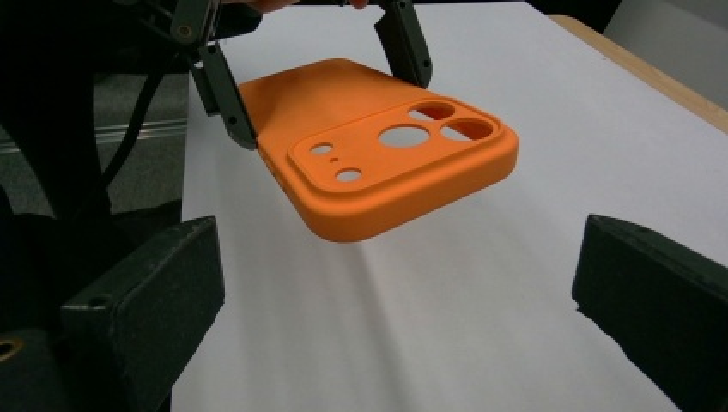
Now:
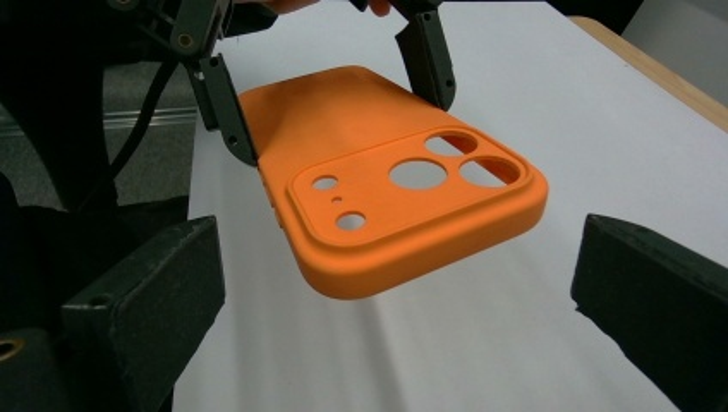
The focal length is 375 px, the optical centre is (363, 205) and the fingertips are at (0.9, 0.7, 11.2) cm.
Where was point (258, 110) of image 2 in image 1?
[253, 98]
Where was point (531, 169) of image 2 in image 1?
[503, 126]
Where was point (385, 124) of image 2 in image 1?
[370, 100]
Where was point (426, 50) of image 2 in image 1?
[403, 35]
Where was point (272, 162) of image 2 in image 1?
[270, 137]
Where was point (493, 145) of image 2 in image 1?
[469, 109]
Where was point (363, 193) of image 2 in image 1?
[356, 153]
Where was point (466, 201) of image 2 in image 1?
[449, 152]
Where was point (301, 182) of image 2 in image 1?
[300, 150]
